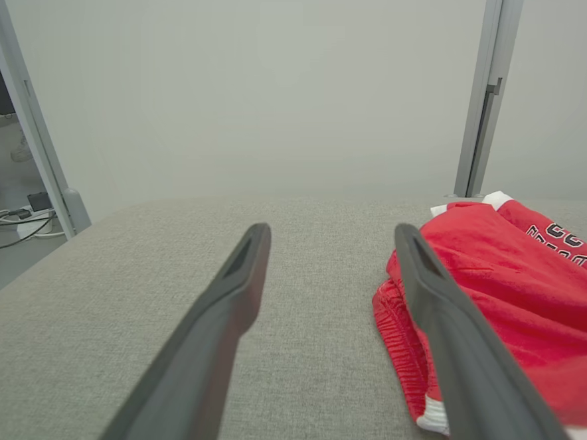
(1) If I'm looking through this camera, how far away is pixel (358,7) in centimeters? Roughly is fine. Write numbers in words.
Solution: sixty centimetres
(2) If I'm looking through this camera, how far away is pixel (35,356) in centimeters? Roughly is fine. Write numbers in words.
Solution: twenty-seven centimetres
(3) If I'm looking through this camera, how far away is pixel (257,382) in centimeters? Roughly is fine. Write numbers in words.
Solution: twenty-three centimetres
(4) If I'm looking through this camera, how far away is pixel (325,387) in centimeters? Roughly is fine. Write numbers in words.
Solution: twenty-two centimetres
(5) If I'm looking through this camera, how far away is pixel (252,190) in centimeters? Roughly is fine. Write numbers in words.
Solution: eighty-four centimetres
